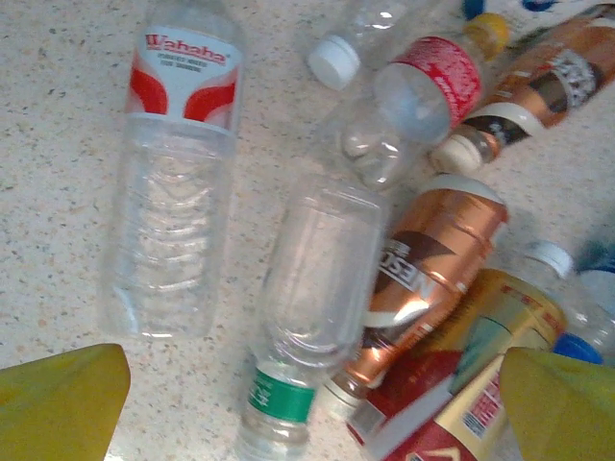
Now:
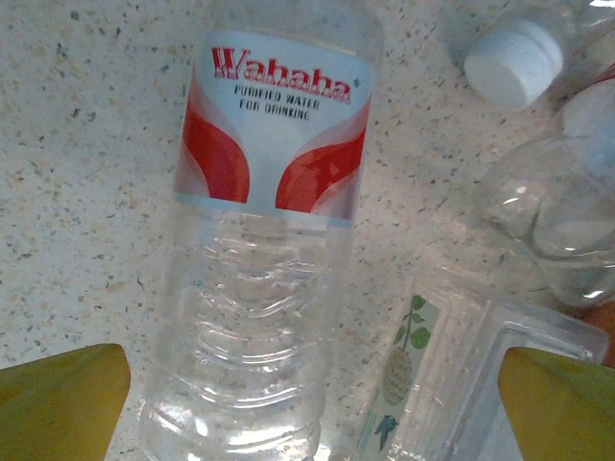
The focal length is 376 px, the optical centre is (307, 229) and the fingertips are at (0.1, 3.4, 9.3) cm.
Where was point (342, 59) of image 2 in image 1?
[220, 43]
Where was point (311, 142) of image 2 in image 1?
[203, 84]
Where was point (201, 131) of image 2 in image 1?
[139, 77]
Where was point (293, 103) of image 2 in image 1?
[191, 63]
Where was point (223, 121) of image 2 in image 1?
[152, 71]
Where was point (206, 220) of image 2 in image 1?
[143, 126]
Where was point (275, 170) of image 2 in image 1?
[182, 97]
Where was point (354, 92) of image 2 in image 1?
[227, 60]
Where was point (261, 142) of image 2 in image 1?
[174, 82]
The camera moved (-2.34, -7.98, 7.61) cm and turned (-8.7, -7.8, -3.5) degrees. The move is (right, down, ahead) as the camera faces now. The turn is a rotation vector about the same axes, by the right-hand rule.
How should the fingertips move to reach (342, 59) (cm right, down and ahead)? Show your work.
Same point in image 1: (220, 43)
Lens distortion: small
With the camera's turn undone = (220, 43) rotated by (8.7, 7.8, 3.5) degrees = (281, -33)
Shift in y = -33 - 59 = -92 px
Pixels from centre = -33 - 229 = -262 px
Depth = (focal length * move down - pixels from centre * move ahead) / shift = (376 * (-7.98) - (-262) * 7.61) / (-92) = (-3000.48 - (-1993.82)) / (-92) = -1006.66 / (-92) = 10.9 cm
Right of the camera = (x - centre x) * depth / focal length = (342 - 307) * 10.9 / 376 = 1.0 cm
Down from the camera = (y - centre y) * depth / focal length = (59 - 229) * 10.9 / 376 = -4.9 cm
From the fingertips = (right, down, depth) - fingertips = (1.0, -4.9, 10.9) - (0.1, 3.4, 9.3) = (0.9, -8.3, 1.6) cm
Between the fingers? no
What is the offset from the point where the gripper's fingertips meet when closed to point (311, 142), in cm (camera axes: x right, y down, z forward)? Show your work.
Same point in image 1: (203, 84)
Lens distortion: small
With the camera's turn undone = (203, 84) rotated by (8.7, 7.8, 3.5) degrees = (262, 14)
Shift in y = 14 - 142 = -128 px
Pixels from centre = 14 - 229 = -215 px
Depth = (focal length * move down - pixels from centre * move ahead) / shift = (376 * (-7.98) - (-215) * 7.61) / (-128) = (-3000.48 - (-1636.15)) / (-128) = -1364.33 / (-128) = 10.7 cm
Right of the camera = (x - centre x) * depth / focal length = (311 - 307) * 10.7 / 376 = 0.1 cm
Down from the camera = (y - centre y) * depth / focal length = (142 - 229) * 10.7 / 376 = -2.5 cm
From the fingertips = (right, down, depth) - fingertips = (0.1, -2.5, 10.7) - (0.1, 3.4, 9.3) = (0.0, -5.9, 1.4) cm
Between the fingers? no
